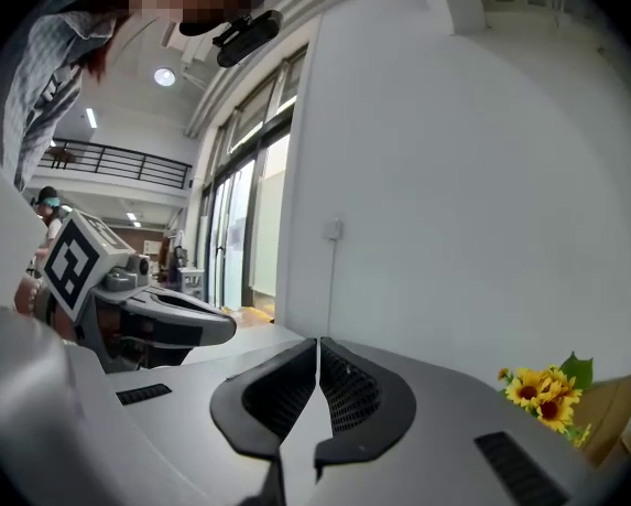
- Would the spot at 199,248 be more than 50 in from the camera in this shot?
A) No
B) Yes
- B) Yes
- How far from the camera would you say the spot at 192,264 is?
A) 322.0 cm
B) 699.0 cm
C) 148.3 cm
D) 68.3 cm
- A) 322.0 cm
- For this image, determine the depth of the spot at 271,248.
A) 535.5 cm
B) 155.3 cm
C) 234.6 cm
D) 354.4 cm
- B) 155.3 cm
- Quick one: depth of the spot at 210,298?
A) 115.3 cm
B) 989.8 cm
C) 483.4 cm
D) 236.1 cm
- D) 236.1 cm
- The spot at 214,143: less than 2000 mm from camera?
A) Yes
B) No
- B) No
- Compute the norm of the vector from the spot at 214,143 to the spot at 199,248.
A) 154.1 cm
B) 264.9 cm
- B) 264.9 cm
